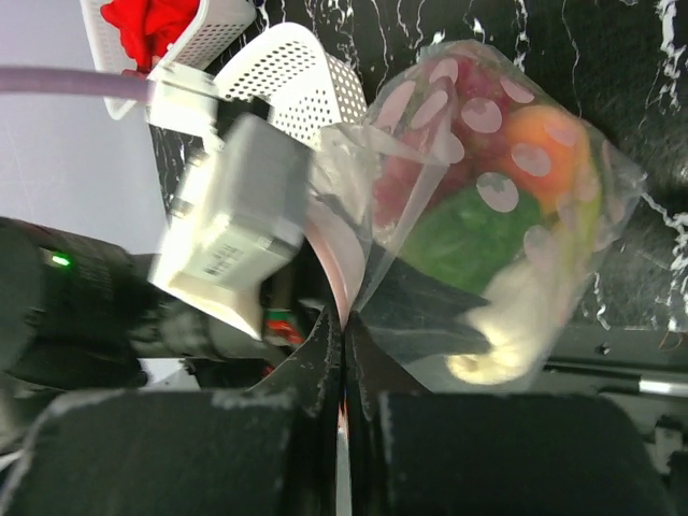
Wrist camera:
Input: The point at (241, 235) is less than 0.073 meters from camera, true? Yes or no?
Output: No.
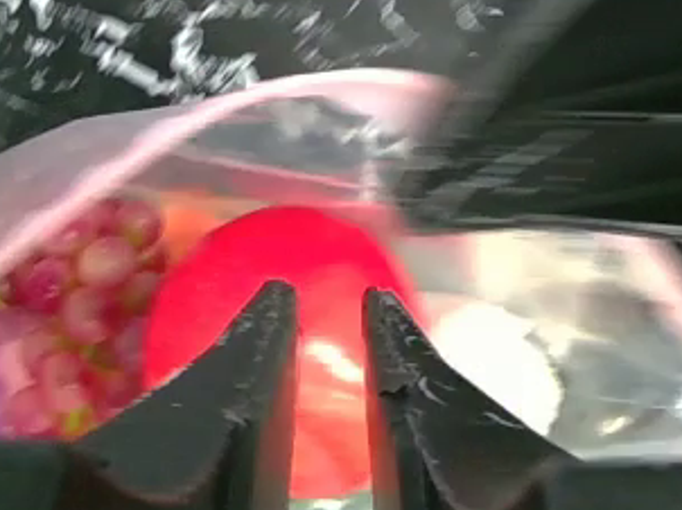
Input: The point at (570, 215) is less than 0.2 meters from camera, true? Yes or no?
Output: Yes.
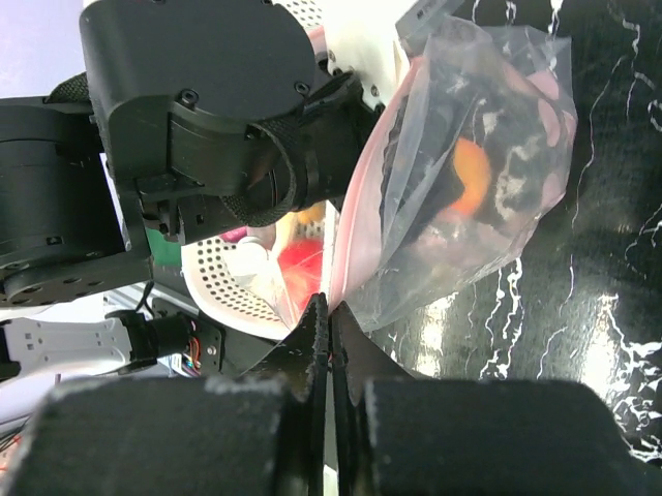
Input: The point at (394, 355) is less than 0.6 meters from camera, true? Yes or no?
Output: Yes.
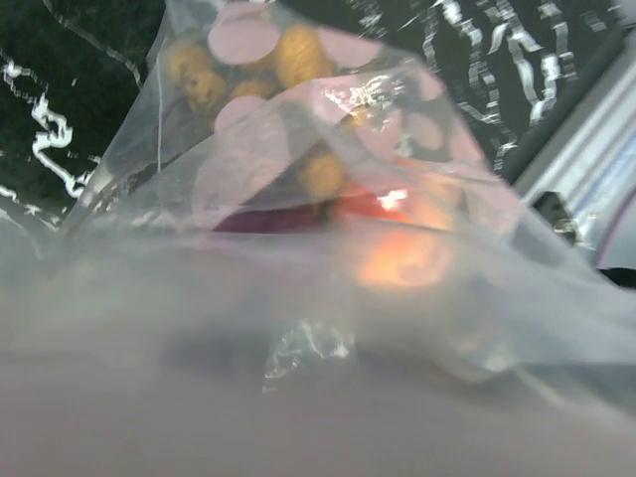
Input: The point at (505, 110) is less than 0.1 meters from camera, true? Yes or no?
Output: No.
